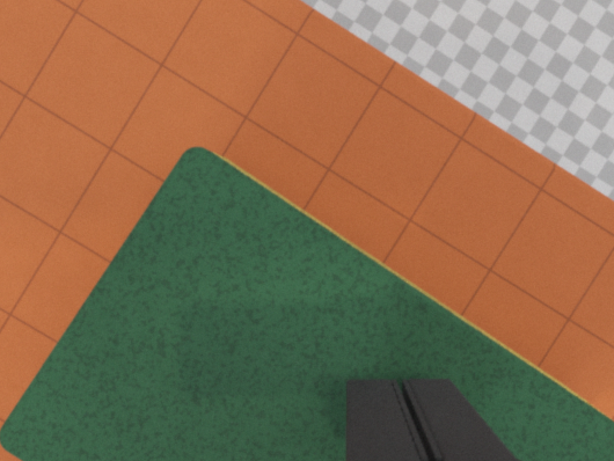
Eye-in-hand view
Input: The sponge located at x=264, y=355 and the spot at x=497, y=137: which one is nearer to the camera? Reply in plain English.
Output: The sponge located at x=264, y=355 is closest.
Input: Estimate the distance between the camera and the spot at x=395, y=355. Roughly is fine. Reply in plain English.
Output: I'd estimate 11 cm.
Input: i need the depth for the spot at x=181, y=70
Roughly is fine. Reply in plain English.
Output: The spot at x=181, y=70 sits about 14 cm away.
Input: camera to the spot at x=55, y=268 distance pls
Roughly is fine. Reply in plain English.
Output: I'd estimate 14 cm.
Input: How far does the spot at x=161, y=207 lie from the point of view of this shot? Roughly is fine. Reply in plain English.
Output: Approximately 11 cm.
Input: What is the depth value of the spot at x=59, y=270? Roughly is fine. Reply in plain English.
Output: Estimated at 14 cm.
Input: Depth of the spot at x=233, y=136 from the viewer? Roughly is fine. Reply in plain English.
Output: Around 14 cm.
Input: Please give distance of the sponge located at x=264, y=355 from the spot at x=55, y=268. Roughly is fine. Reply in plain English.
Output: Roughly 7 cm.
